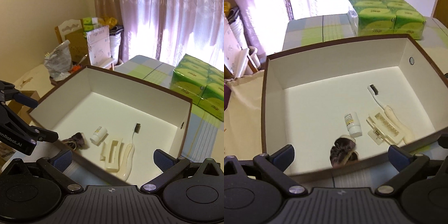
<question>How far is the point at (420, 112) from the toothbrush at (382, 104)?
(A) 0.099 meters
(B) 0.061 meters</question>
<answer>A</answer>
<question>what depth is the brown-rimmed white box at (324, 65) at
(A) 2.065 meters
(B) 0.629 meters
(C) 1.140 meters
(D) 0.348 meters</question>
<answer>D</answer>
<question>I'd like the distance from the camera to the dark scrunchie at (343, 150).
(A) 0.085 meters
(B) 0.124 meters
(C) 0.261 meters
(D) 0.180 meters</question>
<answer>C</answer>
<question>Can you estimate how far the small white pill bottle at (353, 121) is from the dark scrunchie at (343, 150)?
(A) 0.066 meters
(B) 0.044 meters
(C) 0.098 meters</question>
<answer>A</answer>
<question>Length of the straight line joining the point at (311, 12) and the brown-rimmed white box at (324, 65)?
(A) 1.263 meters
(B) 2.458 meters</question>
<answer>A</answer>
<question>Can you tell how far the toothbrush at (382, 104) is from the camera?
(A) 0.501 meters
(B) 0.157 meters
(C) 0.231 meters
(D) 0.341 meters</question>
<answer>D</answer>
<question>Range to the small white pill bottle at (353, 121)?
(A) 0.195 meters
(B) 0.300 meters
(C) 0.127 meters</question>
<answer>B</answer>
